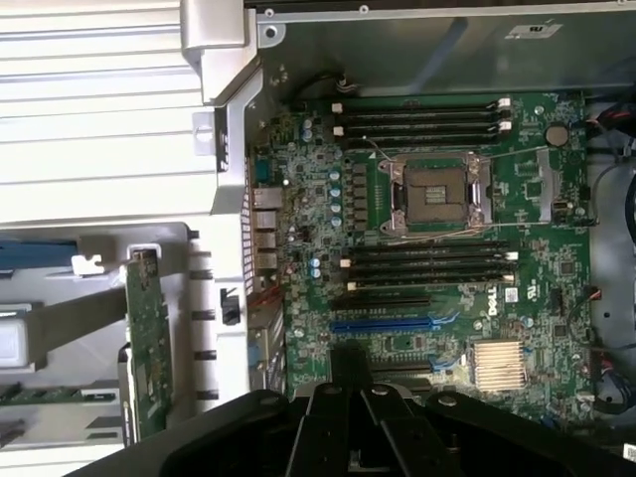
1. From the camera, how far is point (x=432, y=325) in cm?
34.7 centimeters.
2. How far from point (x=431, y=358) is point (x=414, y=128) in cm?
20.9 centimeters.
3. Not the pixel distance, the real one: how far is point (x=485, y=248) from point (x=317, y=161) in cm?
17.1 centimeters.
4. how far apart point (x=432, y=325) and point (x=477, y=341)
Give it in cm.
4.8 centimeters.
